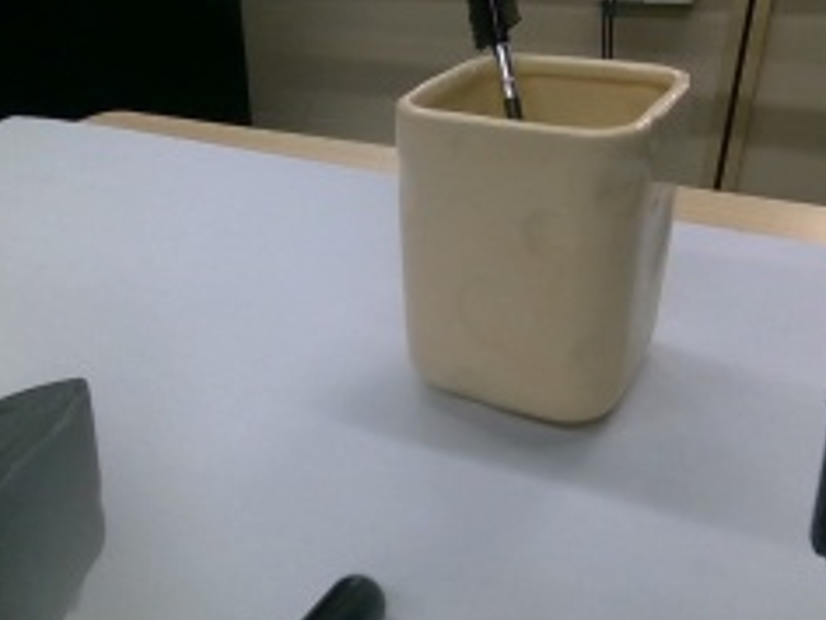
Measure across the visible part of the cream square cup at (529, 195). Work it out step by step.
Physical size: about 13.0 cm
Opposite edges: (503, 407), (547, 56)
Size in the image = sqrt((547 - 503)^2 + (407 - 56)^2) = 354 px
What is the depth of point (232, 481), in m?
0.260
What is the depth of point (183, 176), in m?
0.508
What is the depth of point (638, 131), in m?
0.211
